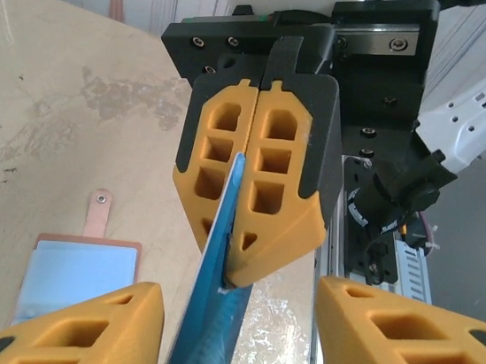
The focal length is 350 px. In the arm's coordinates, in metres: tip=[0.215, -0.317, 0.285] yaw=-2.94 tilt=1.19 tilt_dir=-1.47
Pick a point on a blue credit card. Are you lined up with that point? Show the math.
Blue credit card: pixel (214, 311)
Going straight down, the gripper lands at: (219, 315)
Gap right in the image ≈ -0.002 m
Gap up in the image ≈ 0.001 m
Image right, in the arm's axes = (cos(yaw), sin(yaw)) = (cos(-2.94), sin(-2.94)) = (-0.980, -0.200)
Image up, in the arm's axes = (-sin(yaw), cos(yaw)) = (0.200, -0.980)
Move = gap right · image right + gap up · image up = -0.002 · (-0.980, -0.200) + 0.001 · (0.200, -0.980) = (0.002, -0.001) m
New position = tip + move = (0.215, -0.317) + (0.002, -0.001) = (0.217, -0.318) m
Distance to move = √(0.002² + (-0.001)²) = 0.002 m
Lined up (within 0.02 m)? 0.002 < 0.02, so yes
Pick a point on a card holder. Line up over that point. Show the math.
Card holder: pixel (77, 275)
Going straight down, the gripper lands at: (219, 315)
Gap right in the image ≈ -0.090 m
Gap up in the image ≈ 0.102 m
Image right, in the arm's axes = (cos(yaw), sin(yaw)) = (cos(-2.94), sin(-2.94)) = (-0.980, -0.200)
Image up, in the arm's axes = (-sin(yaw), cos(yaw)) = (0.200, -0.980)
Move = gap right · image right + gap up · image up = -0.090 · (-0.980, -0.200) + 0.102 · (0.200, -0.980) = (0.109, -0.082) m
New position = tip + move = (0.215, -0.317) + (0.109, -0.082) = (0.324, -0.399) m
Distance to move = √(0.109² + (-0.082)²) = 0.136 m
Lined up already (within 0.02 m)? 0.136 ≥ 0.02, so no
